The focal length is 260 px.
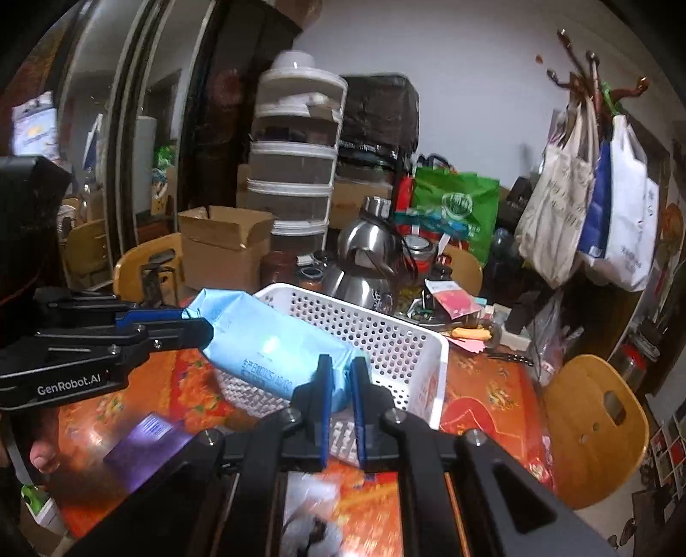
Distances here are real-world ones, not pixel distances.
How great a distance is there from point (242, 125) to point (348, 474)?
1359mm

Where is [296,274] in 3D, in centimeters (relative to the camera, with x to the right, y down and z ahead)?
(-10.0, -4.7, 60.7)

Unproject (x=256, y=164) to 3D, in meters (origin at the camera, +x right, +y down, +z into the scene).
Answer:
(-0.212, -0.329, 0.587)

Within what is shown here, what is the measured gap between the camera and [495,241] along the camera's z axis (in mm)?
966

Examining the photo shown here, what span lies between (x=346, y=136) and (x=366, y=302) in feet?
2.641

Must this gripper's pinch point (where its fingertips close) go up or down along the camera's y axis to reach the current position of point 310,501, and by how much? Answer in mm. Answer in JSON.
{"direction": "down", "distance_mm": 197}

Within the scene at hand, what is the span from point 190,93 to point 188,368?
0.962 metres

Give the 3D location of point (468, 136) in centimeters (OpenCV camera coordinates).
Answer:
(65.4, -80.3, 104.6)

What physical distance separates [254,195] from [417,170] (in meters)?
0.742

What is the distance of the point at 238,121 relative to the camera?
100.0 centimetres

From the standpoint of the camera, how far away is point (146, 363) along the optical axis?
0.374 m

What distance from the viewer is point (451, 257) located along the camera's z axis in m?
0.967

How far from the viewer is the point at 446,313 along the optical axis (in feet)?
1.893

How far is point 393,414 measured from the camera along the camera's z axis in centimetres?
7.9

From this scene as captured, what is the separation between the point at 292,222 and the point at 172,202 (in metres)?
1.336

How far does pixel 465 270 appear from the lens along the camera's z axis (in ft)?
3.064

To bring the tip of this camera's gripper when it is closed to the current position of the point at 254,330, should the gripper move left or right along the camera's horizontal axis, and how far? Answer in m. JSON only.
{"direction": "left", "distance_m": 0.050}

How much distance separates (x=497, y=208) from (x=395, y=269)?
0.821 m

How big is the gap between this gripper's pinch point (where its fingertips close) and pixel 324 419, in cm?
5.1

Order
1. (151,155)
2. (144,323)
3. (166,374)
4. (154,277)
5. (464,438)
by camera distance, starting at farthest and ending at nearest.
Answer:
(151,155), (154,277), (166,374), (144,323), (464,438)

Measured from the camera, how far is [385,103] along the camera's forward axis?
0.826 meters

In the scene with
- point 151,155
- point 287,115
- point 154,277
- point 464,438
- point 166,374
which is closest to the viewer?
point 464,438

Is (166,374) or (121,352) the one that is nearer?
(121,352)

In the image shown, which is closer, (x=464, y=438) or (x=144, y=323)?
(x=464, y=438)

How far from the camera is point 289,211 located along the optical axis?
2.036 feet

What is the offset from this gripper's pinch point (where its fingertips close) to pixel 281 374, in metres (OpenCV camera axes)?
(-0.032, 0.006, 0.003)

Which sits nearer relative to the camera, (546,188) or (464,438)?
(464,438)
